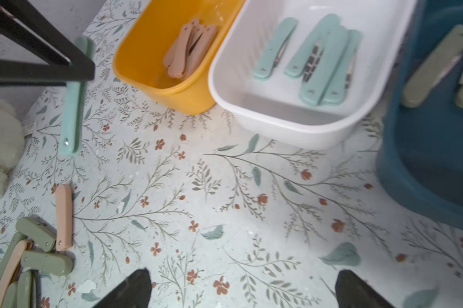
Query: Reading the photo right to left like a line of Arabic text, do you come to the yellow box located at <140, 69> after or before the photo's centre?
Result: after
Query: Would cropping away the left half of this picture keep the part of the dark blue plastic bin located at <450, 161> in view?
Result: yes
